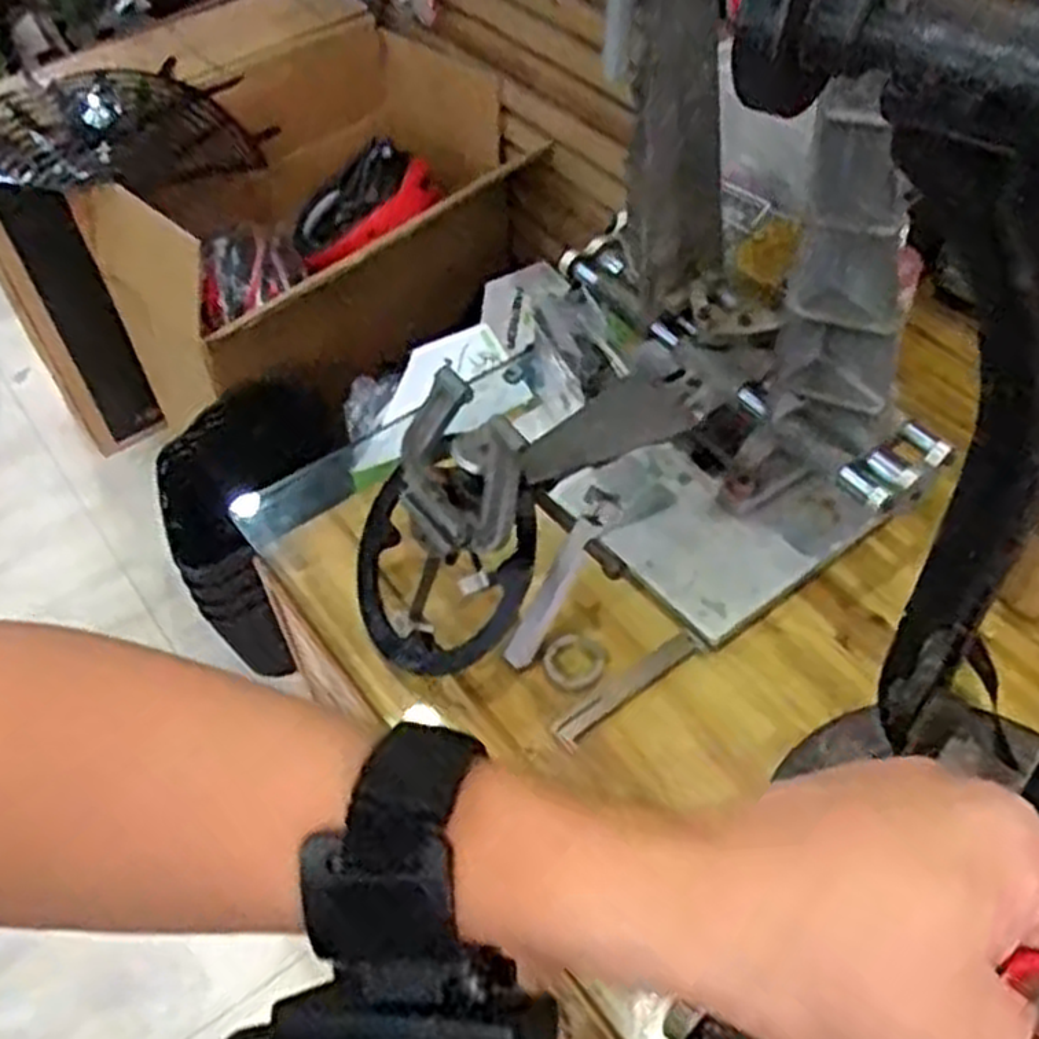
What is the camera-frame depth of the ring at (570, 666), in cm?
78.6
